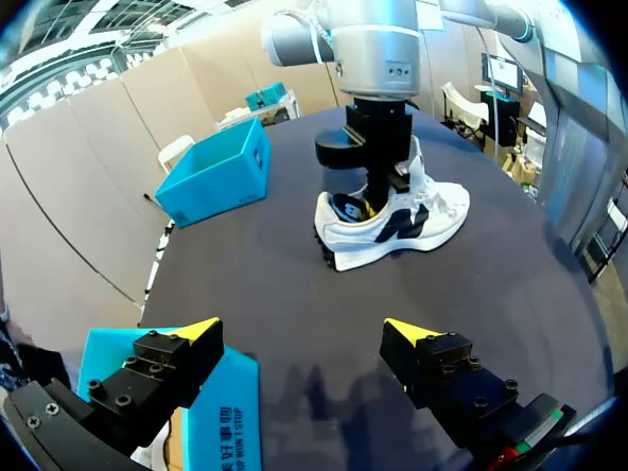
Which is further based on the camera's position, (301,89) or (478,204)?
(301,89)

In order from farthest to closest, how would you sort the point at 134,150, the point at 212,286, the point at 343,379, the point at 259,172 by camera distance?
the point at 134,150 > the point at 259,172 > the point at 212,286 > the point at 343,379

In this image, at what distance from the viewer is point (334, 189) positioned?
523 mm

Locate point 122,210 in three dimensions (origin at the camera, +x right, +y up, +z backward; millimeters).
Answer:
(-1600, 217, -1368)

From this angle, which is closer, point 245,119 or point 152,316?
point 152,316

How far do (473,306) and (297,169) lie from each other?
561mm

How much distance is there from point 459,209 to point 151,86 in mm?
2849

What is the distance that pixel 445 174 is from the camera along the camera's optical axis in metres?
0.463

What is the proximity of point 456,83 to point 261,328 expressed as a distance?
9.123 feet

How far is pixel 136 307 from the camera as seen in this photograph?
1257 millimetres

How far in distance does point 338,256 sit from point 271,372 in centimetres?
20.8

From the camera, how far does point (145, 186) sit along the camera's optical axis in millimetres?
1735

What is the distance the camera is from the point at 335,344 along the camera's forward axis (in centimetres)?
28.6

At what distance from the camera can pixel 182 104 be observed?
1944 millimetres

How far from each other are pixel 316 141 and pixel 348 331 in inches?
10.04

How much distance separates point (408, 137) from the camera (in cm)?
23.3

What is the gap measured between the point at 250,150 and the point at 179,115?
2298 mm

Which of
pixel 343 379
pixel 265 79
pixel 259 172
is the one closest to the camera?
pixel 343 379

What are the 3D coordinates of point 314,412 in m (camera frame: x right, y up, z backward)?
(0.004, -0.227, -0.223)

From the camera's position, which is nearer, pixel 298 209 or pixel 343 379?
pixel 343 379

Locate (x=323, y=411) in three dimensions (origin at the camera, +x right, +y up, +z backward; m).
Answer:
(0.015, -0.224, -0.222)

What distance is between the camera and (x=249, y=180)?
53.4cm

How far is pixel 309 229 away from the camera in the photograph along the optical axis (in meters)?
0.453
